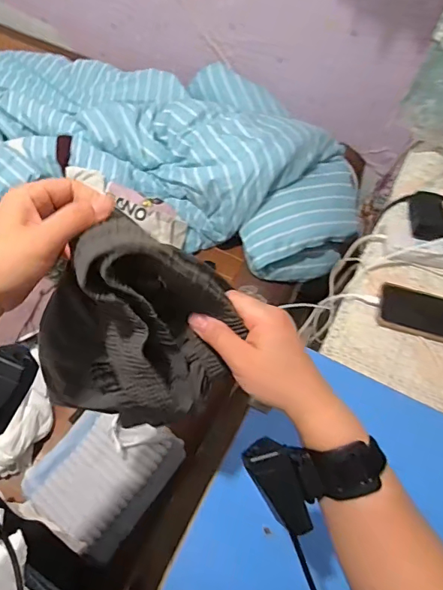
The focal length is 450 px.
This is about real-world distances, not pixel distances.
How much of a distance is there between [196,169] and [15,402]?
874 mm

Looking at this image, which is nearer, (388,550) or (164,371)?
(388,550)

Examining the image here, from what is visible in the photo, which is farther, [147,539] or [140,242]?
[147,539]

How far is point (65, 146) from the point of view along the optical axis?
1094mm

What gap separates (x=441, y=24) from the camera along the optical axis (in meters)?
0.80

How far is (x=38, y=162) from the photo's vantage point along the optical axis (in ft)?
3.47

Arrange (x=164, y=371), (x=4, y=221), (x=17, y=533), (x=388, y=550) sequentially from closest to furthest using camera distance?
1. (x=4, y=221)
2. (x=388, y=550)
3. (x=164, y=371)
4. (x=17, y=533)

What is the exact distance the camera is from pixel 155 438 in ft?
2.66

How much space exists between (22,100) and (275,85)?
2.323 ft

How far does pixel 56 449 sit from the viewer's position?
823 mm

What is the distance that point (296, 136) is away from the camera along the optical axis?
3.607 ft

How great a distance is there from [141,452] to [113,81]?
3.447 feet

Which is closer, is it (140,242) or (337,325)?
(140,242)

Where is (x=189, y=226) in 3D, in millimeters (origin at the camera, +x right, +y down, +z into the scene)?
(-92, -165, 1130)

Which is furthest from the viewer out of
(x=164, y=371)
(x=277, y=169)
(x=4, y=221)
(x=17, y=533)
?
(x=277, y=169)

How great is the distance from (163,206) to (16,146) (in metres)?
0.40

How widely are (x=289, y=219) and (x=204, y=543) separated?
74.9 cm

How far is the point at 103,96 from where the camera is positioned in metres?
1.28

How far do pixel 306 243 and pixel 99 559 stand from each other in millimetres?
800

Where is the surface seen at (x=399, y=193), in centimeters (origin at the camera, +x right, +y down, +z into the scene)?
(32.1, -18.5, 93.0)

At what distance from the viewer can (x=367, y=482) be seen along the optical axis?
1.056ft

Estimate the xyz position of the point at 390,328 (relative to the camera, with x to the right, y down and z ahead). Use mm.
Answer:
(253, 59, 750)

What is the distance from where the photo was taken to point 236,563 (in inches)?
19.38
